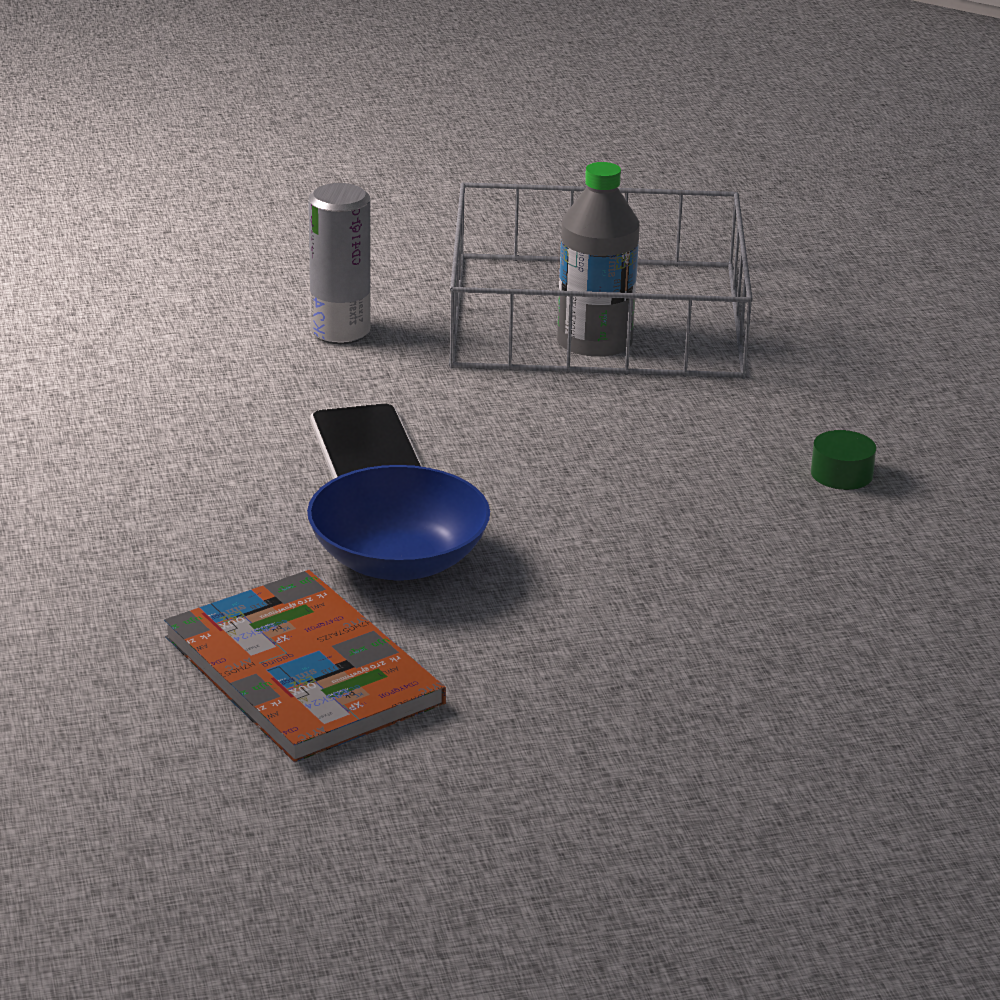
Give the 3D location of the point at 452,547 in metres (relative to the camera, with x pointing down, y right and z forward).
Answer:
(0.036, -0.036, 1.897)

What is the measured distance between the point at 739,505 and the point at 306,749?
1.531ft

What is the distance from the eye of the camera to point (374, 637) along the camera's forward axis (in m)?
1.777

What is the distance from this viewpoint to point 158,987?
1482 millimetres

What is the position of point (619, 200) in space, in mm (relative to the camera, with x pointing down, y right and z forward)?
(-256, 102, 2136)

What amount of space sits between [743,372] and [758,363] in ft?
0.112

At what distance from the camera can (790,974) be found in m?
1.506

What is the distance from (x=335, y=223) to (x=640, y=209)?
43.2 cm

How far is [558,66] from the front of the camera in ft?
9.124

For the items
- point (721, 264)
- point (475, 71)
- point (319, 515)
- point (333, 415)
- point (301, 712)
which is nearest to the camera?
point (301, 712)

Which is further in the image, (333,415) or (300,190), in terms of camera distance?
(300,190)

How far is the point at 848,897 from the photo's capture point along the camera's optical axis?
1.568m

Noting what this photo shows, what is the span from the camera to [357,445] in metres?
2.025

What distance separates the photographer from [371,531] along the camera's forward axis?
1920 mm

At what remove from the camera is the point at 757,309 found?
227.4 cm

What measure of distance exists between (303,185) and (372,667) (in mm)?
863

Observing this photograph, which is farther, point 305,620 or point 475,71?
point 475,71
